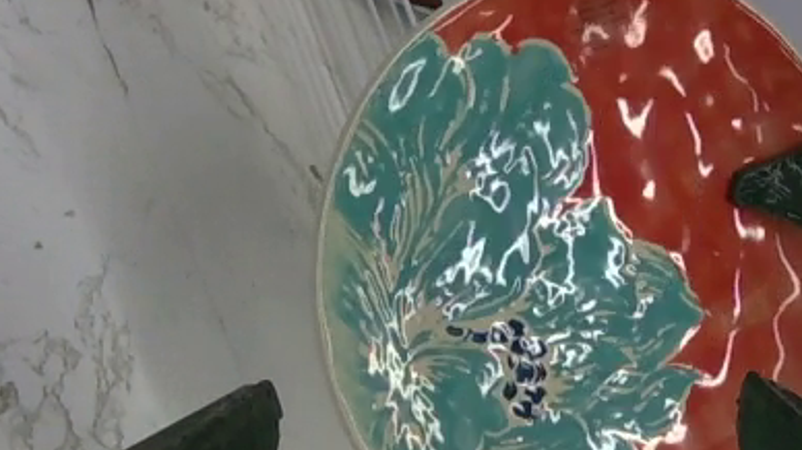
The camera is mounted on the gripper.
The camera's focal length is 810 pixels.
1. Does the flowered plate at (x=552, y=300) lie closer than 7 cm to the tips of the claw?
No
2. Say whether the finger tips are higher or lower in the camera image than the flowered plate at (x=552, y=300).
Lower
